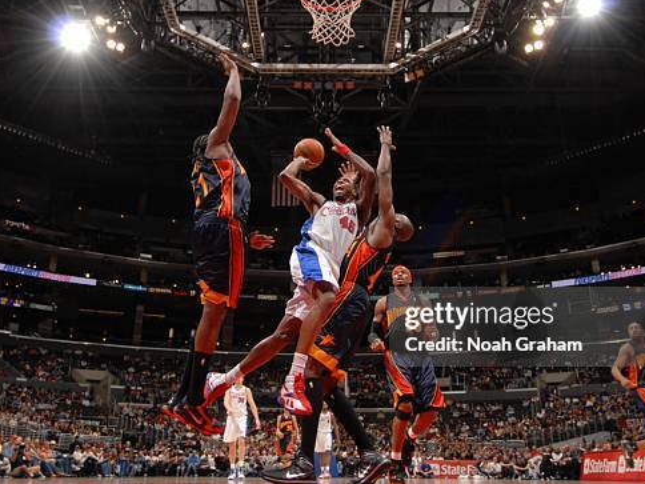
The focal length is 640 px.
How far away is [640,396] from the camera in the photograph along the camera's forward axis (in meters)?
7.81

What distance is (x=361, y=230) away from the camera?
4.74 meters

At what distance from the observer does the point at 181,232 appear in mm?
35542

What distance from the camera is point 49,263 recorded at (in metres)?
31.5

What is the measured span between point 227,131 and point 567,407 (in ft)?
77.6

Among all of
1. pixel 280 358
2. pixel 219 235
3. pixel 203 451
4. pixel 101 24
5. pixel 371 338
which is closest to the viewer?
pixel 219 235

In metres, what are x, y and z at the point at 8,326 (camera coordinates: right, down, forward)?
(-15.20, 4.07, 30.99)

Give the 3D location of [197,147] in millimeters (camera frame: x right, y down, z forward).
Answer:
(-864, -656, 4439)

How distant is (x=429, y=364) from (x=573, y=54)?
621 inches

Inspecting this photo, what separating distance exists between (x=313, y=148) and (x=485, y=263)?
91.6 ft

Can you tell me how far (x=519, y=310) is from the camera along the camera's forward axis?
25.3 m

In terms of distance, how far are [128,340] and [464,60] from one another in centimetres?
2303

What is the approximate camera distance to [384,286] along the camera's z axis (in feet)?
110

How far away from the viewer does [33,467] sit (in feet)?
40.7

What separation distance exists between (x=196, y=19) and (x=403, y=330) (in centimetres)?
1159

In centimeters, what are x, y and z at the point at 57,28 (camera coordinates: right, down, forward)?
(-743, -599, 1791)

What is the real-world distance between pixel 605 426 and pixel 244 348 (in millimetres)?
18272

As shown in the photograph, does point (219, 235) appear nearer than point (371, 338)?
Yes

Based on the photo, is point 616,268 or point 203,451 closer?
point 203,451

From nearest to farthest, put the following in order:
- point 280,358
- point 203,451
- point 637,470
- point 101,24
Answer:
point 637,470 < point 101,24 < point 203,451 < point 280,358

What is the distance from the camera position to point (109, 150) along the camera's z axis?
1190 inches

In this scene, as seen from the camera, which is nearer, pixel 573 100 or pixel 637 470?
pixel 637 470

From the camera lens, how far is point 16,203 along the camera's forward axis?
32262 millimetres
